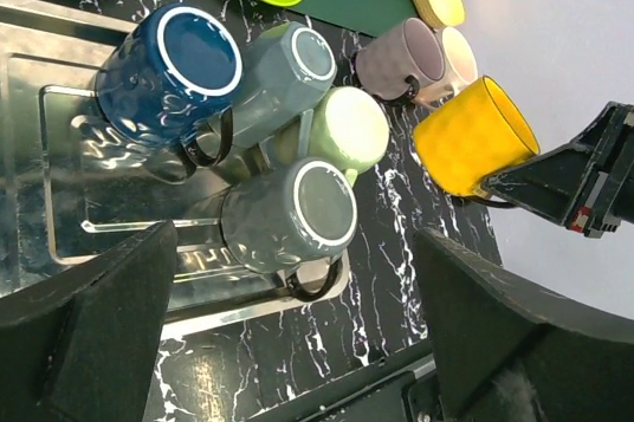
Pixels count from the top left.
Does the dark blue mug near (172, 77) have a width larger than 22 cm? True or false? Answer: false
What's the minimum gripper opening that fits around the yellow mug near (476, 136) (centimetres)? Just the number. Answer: 10.0
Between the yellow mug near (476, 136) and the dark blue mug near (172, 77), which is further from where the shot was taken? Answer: yellow mug
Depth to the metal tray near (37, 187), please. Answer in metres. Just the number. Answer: 0.313
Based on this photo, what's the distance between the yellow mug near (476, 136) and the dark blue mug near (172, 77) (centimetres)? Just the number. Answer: 25.2
